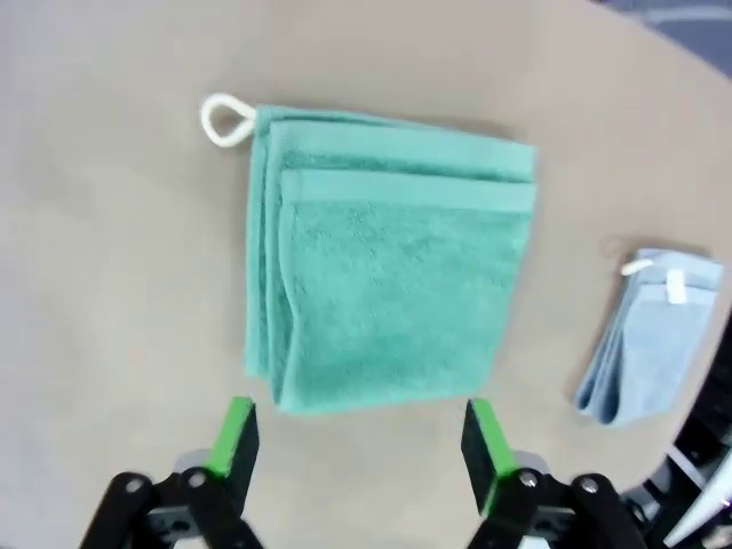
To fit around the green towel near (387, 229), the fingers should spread 17.3 cm.
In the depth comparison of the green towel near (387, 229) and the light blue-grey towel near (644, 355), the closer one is the green towel.
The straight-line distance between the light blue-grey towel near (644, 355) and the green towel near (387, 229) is 30.3 cm.
